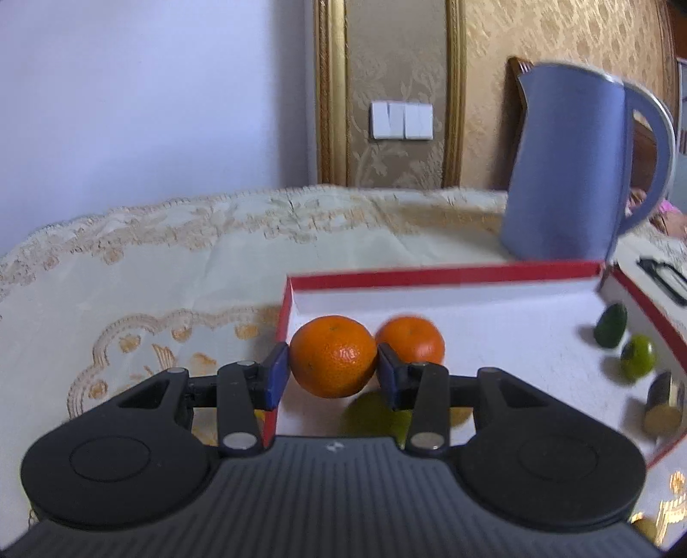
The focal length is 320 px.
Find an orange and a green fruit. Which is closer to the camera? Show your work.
Orange: pixel (332, 353), depth: about 13.2 cm
Green fruit: pixel (604, 334), depth: about 18.8 cm
Compare the depths: 13.2 < 18.8
Closer: orange
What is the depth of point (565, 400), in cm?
15.9
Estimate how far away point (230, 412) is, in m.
0.07
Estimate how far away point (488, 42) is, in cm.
71.6
